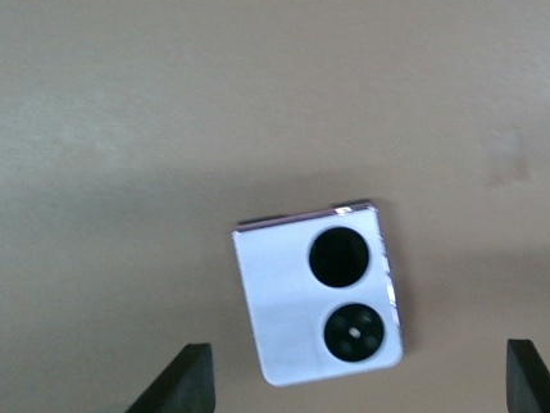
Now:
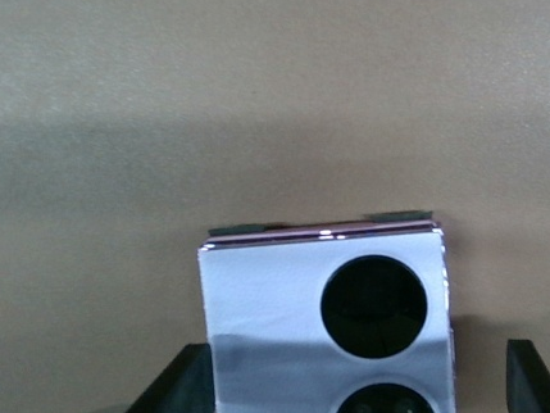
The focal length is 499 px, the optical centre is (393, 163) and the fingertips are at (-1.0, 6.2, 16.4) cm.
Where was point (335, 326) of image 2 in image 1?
[318, 271]
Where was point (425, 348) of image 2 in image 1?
[372, 280]
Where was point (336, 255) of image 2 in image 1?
[314, 229]
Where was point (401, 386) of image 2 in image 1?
[360, 304]
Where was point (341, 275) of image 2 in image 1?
[318, 240]
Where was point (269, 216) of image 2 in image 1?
[272, 211]
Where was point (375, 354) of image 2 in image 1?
[342, 286]
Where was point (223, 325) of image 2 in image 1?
[252, 276]
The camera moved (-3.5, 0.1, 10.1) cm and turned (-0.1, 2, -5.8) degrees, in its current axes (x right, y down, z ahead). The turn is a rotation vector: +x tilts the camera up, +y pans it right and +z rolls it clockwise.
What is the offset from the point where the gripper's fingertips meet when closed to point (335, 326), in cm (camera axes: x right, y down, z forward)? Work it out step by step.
Same point in image 1: (318, 271)
Lens distortion: small
With the camera's turn undone = (318, 271) rotated by (0.1, -2, 5.8) degrees = (290, 262)
Shift in y = 262 - 326 = -64 px
Pixels from centre = 262 - 163 = 99 px
Depth = (focal length * move down - pixels from centre * move ahead) / shift = (499 * 0.1 - 99 * 10.1) / (-64) = (49.9 - 999.9) / (-64) = -950 / (-64) = 14.8 cm
Right of the camera = (x - centre x) * depth / focal length = (335 - 393) * 14.8 / 499 = -1.7 cm
Down from the camera = (y - centre y) * depth / focal length = (326 - 163) * 14.8 / 499 = 4.8 cm
Offset = (right, down, depth) - fingertips = (-1.7, 4.8, 14.8) - (-1.0, 6.2, 16.4) = (-0.7, -1.4, -1.6) cm
Would the fingertips close on that exact spot? maybe
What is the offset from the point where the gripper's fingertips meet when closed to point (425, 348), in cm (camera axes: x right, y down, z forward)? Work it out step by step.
Same point in image 1: (372, 280)
Lens distortion: small
With the camera's turn undone = (372, 280) rotated by (0.1, -2, 5.8) degrees = (343, 276)
Shift in x = 343 - 425 = -82 px
Pixels from centre = 343 - 393 = -50 px
Depth = (focal length * move right - pixels from centre * move ahead) / shift = (499 * (-3.5) - (-50) * 10.1) / (-82) = (-1746.5 - (-505)) / (-82) = -1241.5 / (-82) = 15.1 cm
Right of the camera = (x - centre x) * depth / focal length = (425 - 393) * 15.1 / 499 = 1.0 cm
Down from the camera = (y - centre y) * depth / focal length = (348 - 163) * 15.1 / 499 = 5.6 cm
Offset = (right, down, depth) - fingertips = (1.0, 5.6, 15.1) - (-1.0, 6.2, 16.4) = (2.0, -0.6, -1.3) cm
Would the fingertips close on that exact spot? maybe
